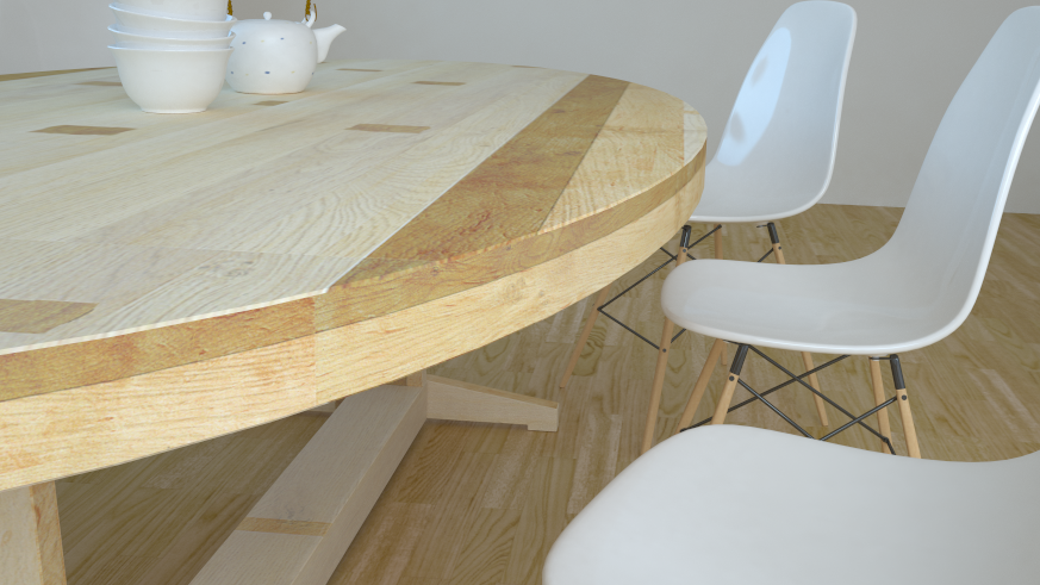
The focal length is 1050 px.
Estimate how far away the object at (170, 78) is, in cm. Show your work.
Edges: (108, 47), (232, 49)
Actual size ~ 15.9 cm
Apparent size = sqrt((232 - 108)**2 + (49 - 47)**2) = 124 px
Distance = focal length * actual size / apparent size = 1050 * 15.9 / 124 = 134.6 cm
